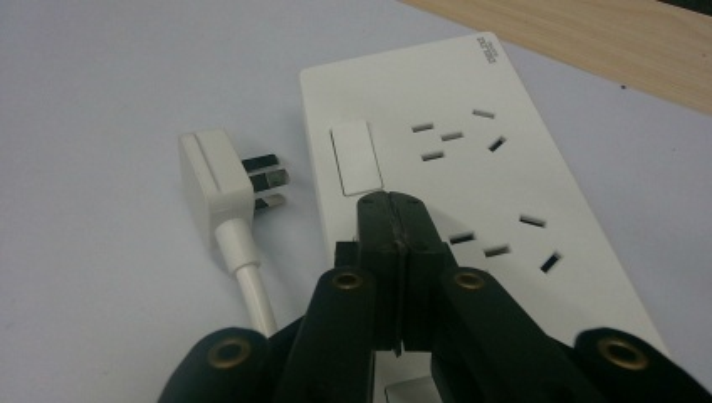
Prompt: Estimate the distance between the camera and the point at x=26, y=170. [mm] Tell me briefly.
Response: Somewhere near 169 millimetres.

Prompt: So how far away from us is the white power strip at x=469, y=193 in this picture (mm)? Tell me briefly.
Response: Roughly 122 millimetres from the viewpoint.

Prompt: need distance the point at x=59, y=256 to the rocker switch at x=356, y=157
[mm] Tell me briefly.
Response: I get 129 millimetres.

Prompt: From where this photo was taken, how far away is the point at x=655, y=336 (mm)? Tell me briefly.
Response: It's about 85 millimetres away.

